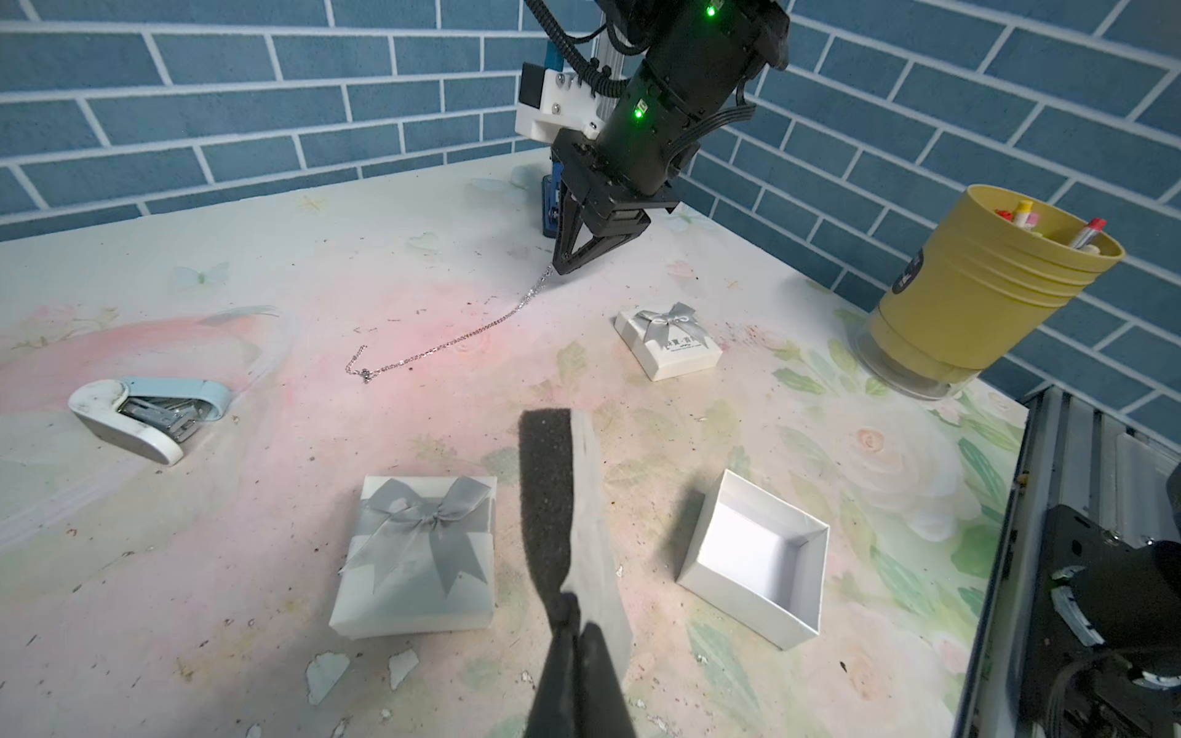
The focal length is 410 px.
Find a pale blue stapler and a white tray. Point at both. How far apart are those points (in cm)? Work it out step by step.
Pale blue stapler: at (149, 409), depth ≈ 25.2 cm
White tray: at (754, 561), depth ≈ 27.2 cm
Offset in the image plane ≈ 38.8 cm
Depth offset = 27.2 - 25.2 = 2.0 cm
Distance = sqrt(offset in the image plane^2 + depth offset^2) = sqrt(38.8^2 + 2.0^2) = 38.9 cm
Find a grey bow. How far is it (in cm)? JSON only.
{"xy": [462, 547], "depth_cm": 20.9}
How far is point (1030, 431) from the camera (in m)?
0.430
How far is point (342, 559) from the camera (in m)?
0.231
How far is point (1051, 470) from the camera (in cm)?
38.3
